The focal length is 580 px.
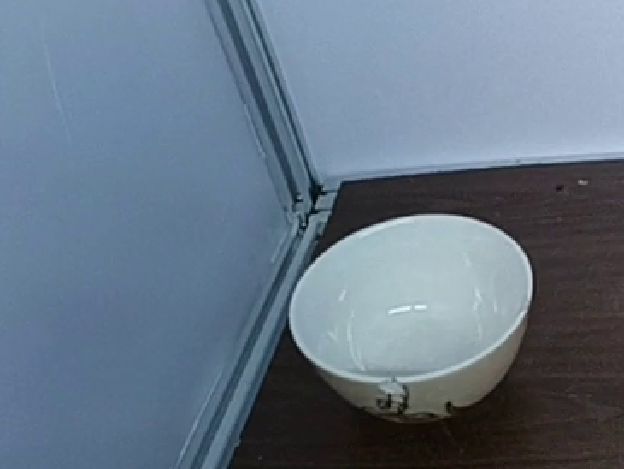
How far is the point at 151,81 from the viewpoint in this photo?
0.365 meters

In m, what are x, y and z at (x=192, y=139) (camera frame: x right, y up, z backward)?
(-0.086, 0.069, -0.406)

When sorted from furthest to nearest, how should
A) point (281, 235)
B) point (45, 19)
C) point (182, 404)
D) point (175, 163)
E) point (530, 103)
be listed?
1. point (281, 235)
2. point (530, 103)
3. point (175, 163)
4. point (182, 404)
5. point (45, 19)

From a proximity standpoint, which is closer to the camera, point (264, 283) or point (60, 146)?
point (60, 146)

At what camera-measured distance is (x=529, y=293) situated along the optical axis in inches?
9.55

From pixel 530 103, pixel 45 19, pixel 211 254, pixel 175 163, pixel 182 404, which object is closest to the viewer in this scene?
pixel 45 19

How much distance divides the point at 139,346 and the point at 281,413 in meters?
0.094

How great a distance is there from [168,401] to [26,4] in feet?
0.821

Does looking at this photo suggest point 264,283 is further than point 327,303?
Yes

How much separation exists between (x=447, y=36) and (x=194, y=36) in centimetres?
19.8

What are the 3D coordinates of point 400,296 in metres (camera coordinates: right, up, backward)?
(0.048, -0.033, -0.307)

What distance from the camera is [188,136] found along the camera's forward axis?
0.404 metres

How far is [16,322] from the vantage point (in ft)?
0.806

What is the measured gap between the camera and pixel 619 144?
0.441m

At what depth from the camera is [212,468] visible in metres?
0.293

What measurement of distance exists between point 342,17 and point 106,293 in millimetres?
288

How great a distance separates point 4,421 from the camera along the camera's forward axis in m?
0.229

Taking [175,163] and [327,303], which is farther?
[175,163]

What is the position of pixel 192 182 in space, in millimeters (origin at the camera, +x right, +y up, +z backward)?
(-85, 38, -402)

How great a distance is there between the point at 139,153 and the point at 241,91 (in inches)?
6.20

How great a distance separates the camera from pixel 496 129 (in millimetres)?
468

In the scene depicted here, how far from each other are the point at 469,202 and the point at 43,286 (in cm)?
30.3

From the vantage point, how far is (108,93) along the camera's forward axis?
325 millimetres
